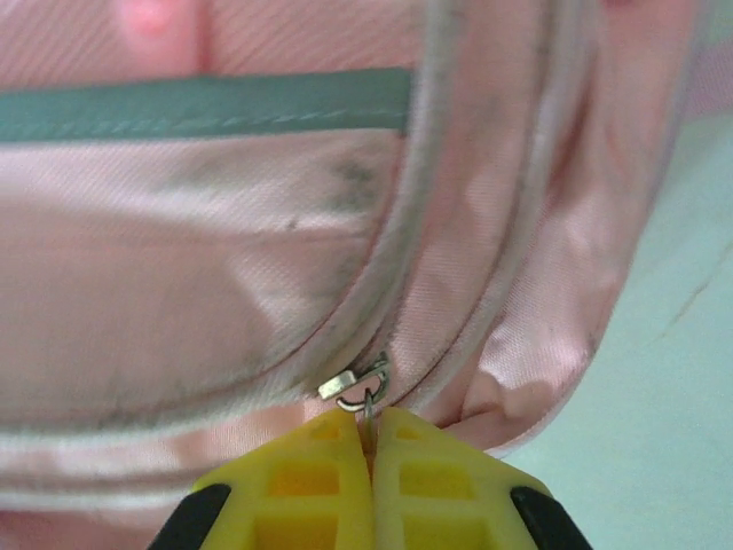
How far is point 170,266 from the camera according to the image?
13.7cm

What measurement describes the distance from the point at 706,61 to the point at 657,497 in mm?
178

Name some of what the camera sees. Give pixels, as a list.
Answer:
- small metal zip slider (354, 384)

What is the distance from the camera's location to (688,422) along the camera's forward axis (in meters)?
0.19

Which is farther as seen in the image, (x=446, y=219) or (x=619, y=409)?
(x=619, y=409)

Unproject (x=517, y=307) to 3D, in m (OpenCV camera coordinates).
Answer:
(0.050, 0.011, 0.148)

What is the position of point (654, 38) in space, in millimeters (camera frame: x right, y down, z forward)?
(91, -74, 139)

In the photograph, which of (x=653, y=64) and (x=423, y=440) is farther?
(x=653, y=64)

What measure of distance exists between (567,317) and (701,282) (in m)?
0.08

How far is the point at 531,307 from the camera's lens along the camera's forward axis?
0.487 feet

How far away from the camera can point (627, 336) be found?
187mm

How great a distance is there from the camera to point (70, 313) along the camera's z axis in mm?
137

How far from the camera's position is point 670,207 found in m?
0.18

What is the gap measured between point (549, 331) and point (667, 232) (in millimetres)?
78

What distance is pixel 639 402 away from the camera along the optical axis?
0.622 feet

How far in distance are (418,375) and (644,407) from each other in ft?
0.39

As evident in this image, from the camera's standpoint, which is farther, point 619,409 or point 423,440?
point 619,409

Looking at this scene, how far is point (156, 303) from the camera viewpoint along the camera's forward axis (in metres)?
0.14
